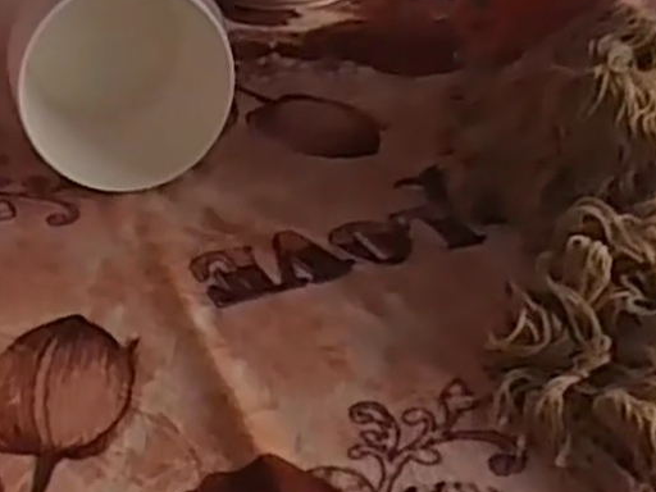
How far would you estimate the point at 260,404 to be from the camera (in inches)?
22.75

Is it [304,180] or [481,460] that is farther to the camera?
[304,180]

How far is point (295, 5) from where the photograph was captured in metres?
1.087

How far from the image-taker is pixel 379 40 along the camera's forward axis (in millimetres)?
1005

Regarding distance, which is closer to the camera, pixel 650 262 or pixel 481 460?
pixel 481 460

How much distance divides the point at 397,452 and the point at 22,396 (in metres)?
0.226

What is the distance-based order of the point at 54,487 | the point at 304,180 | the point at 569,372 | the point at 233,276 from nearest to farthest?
the point at 54,487 < the point at 569,372 < the point at 233,276 < the point at 304,180

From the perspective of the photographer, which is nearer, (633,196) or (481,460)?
(481,460)

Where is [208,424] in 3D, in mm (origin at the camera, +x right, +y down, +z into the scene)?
(-69, 104, 562)

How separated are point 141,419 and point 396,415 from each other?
149 mm

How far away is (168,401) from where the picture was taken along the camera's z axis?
0.578 metres

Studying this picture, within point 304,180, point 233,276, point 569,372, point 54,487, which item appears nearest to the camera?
point 54,487

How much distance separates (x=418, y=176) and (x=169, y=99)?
0.243 m

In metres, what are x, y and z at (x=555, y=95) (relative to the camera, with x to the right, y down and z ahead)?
(0.154, -0.103, 0.737)

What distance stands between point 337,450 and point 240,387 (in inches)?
2.91

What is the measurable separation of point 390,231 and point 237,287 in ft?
0.404

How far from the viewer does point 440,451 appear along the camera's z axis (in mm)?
558

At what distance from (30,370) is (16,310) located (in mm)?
65

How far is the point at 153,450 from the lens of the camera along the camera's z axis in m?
0.544

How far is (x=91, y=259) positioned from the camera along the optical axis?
0.696m

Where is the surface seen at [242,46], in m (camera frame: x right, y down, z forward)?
(-0.087, -0.198, 0.997)

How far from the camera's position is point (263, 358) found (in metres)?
0.615

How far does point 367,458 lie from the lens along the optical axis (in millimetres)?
550
